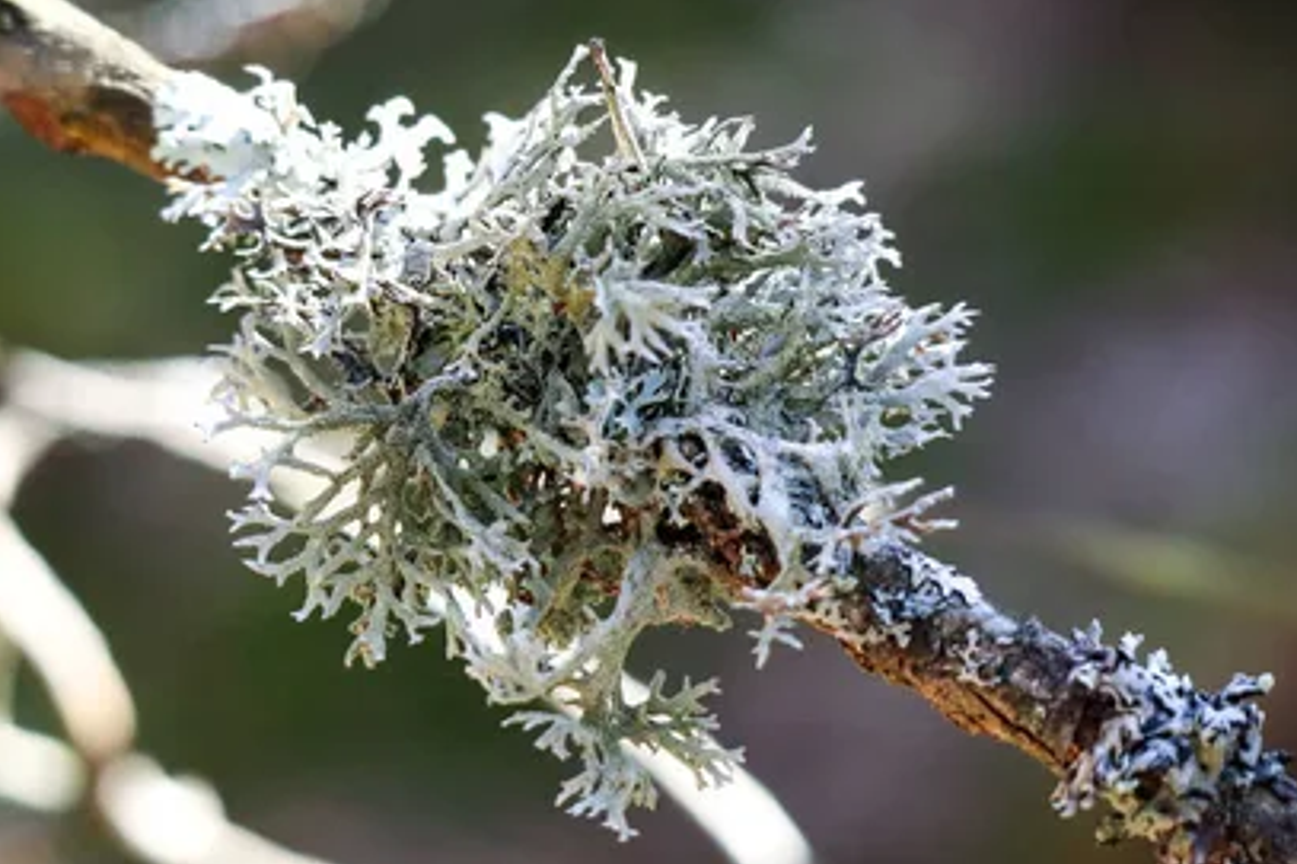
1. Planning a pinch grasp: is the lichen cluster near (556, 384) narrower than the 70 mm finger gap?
yes
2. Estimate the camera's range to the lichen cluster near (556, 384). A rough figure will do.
approx. 171 mm
